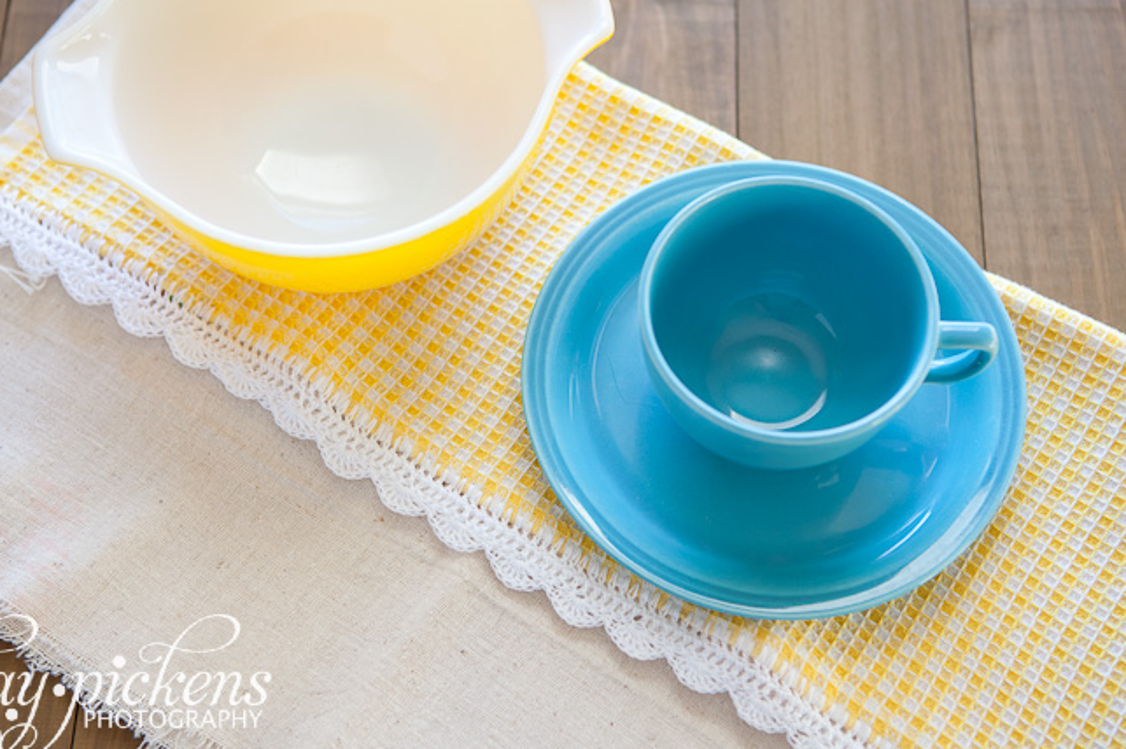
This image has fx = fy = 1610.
The estimated depth of the teal cup from the camera is 51 cm.
Going straight from the teal saucer located at (738, 504) to the cup rim located at (762, 431) covers 5 cm.
The estimated depth of the cup rim located at (762, 431) from the camera is 44 cm.
The picture puts the teal saucer at a depth of 48 cm.
The range from the camera to the saucer rim located at (568, 480) is 49 cm.
The z-distance from the camera to the bowl handle located at (77, 98) is 50 cm.
The depth of point (843, 378) is 50 cm.
